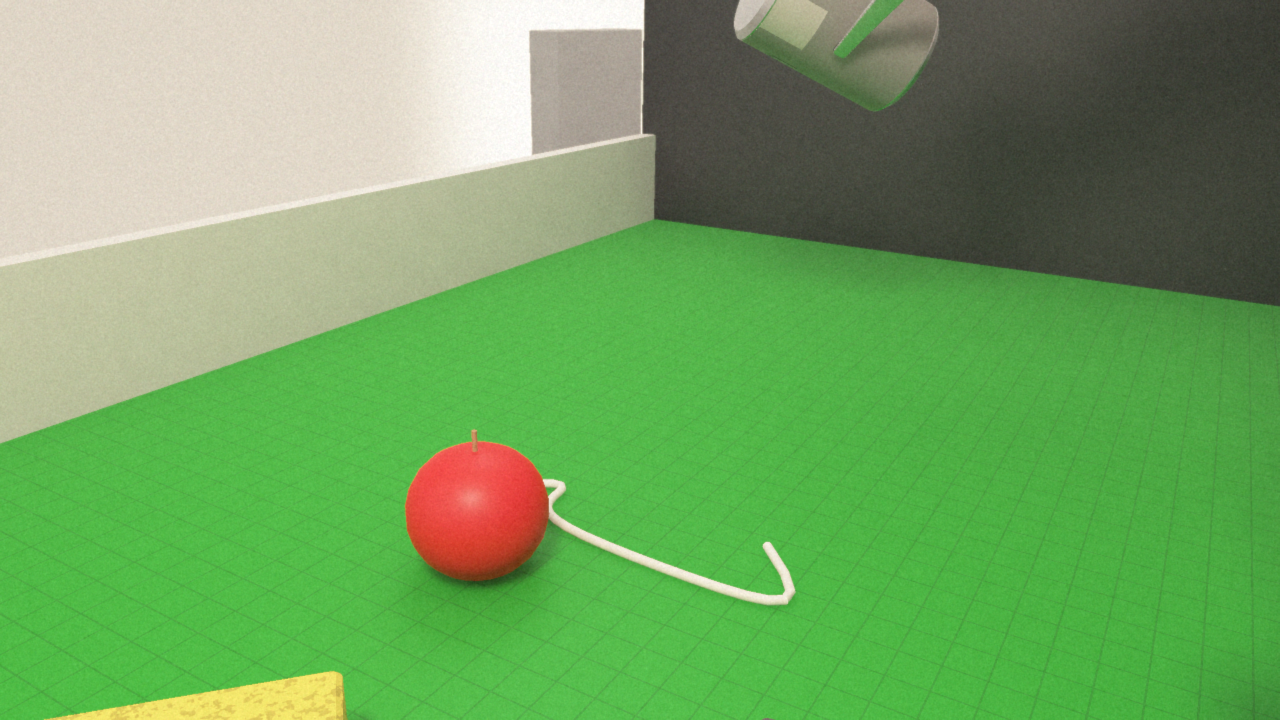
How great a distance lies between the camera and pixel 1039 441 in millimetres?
608

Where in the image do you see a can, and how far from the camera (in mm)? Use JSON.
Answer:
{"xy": [824, 28], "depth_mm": 572}

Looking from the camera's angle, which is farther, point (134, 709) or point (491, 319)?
point (491, 319)

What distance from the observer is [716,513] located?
20.28 inches

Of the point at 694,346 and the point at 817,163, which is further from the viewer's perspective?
the point at 817,163

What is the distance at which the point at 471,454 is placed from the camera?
438 mm

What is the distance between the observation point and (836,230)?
1.103m

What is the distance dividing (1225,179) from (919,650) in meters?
0.711

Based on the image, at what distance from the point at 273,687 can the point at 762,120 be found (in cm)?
92.1

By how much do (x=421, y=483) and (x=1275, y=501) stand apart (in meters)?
0.471

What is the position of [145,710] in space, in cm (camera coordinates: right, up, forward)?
(-16.0, -11.4, 30.8)

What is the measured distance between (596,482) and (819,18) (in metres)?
0.305

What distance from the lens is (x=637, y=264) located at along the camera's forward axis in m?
1.009

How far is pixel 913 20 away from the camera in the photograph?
581mm

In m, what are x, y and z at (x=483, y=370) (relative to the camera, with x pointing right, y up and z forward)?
(-0.117, -0.008, 0.711)

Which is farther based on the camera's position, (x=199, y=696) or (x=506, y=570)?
(x=506, y=570)

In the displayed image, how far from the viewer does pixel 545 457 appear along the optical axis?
576 millimetres

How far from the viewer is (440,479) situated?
0.427 metres
